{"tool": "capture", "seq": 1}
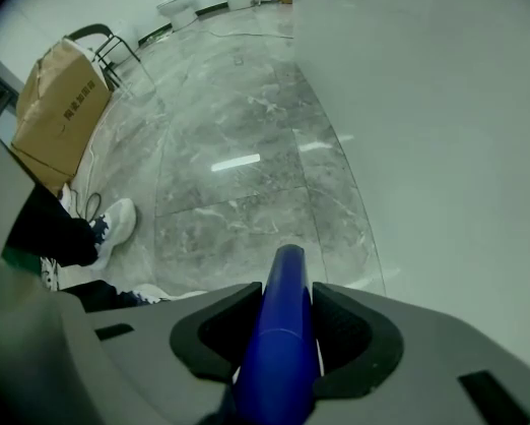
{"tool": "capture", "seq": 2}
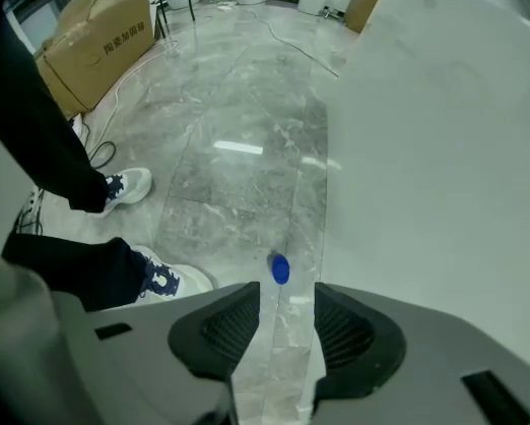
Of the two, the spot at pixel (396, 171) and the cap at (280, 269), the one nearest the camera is the spot at pixel (396, 171).
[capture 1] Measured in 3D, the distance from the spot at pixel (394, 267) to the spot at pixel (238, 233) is 11.6in.
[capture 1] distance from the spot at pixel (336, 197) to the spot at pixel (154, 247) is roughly 17.8in
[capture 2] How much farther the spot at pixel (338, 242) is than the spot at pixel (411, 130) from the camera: 7.5in.
